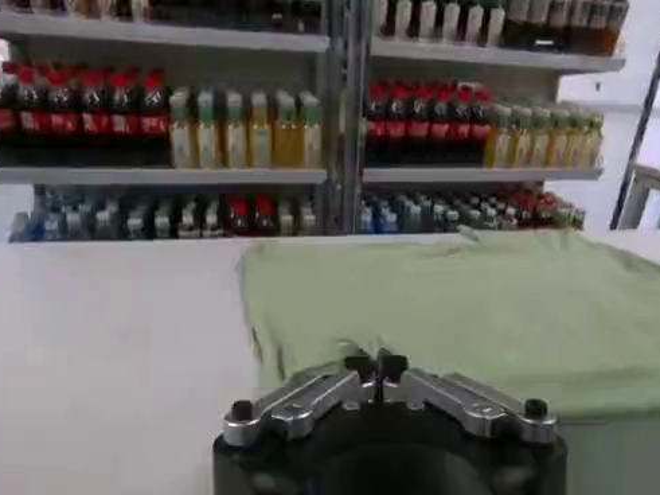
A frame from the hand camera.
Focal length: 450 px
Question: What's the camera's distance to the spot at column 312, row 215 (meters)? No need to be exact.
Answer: Approximately 1.39 meters.

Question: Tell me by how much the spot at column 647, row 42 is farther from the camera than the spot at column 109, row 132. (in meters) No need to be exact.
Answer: Approximately 0.89 meters.

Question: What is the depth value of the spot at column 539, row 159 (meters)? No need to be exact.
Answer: Approximately 1.47 meters.

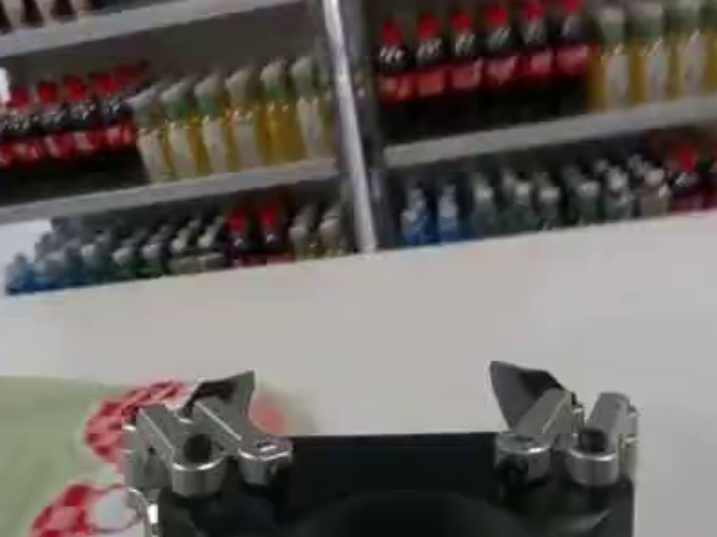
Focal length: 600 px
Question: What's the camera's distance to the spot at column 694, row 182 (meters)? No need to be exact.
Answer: Approximately 1.24 meters.

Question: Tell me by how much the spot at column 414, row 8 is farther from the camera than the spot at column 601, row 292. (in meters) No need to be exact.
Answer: Approximately 0.96 meters.

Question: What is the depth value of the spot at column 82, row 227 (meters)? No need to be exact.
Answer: Approximately 1.62 meters.

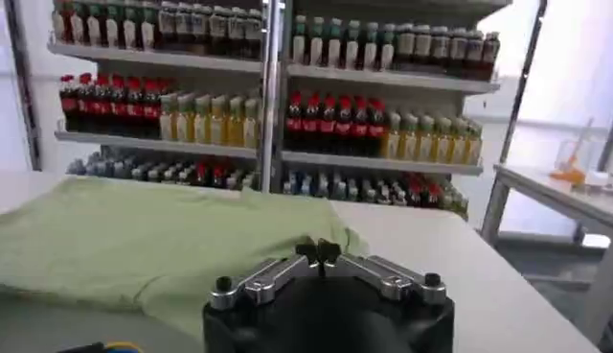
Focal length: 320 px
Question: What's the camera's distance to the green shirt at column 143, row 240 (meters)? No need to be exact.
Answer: Approximately 0.47 meters.

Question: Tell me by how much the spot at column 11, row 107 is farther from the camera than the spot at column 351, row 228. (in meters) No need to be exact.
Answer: Approximately 1.39 meters.

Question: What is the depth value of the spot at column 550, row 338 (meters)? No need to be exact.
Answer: Approximately 0.35 meters.

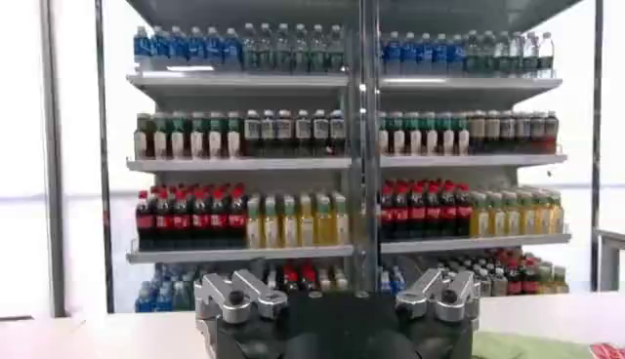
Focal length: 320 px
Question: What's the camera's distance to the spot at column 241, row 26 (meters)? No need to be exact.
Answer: Approximately 1.46 meters.

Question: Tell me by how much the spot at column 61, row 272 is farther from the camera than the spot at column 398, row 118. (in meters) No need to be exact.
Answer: Approximately 0.38 meters.

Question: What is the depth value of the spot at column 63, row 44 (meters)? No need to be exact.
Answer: Approximately 1.77 meters.

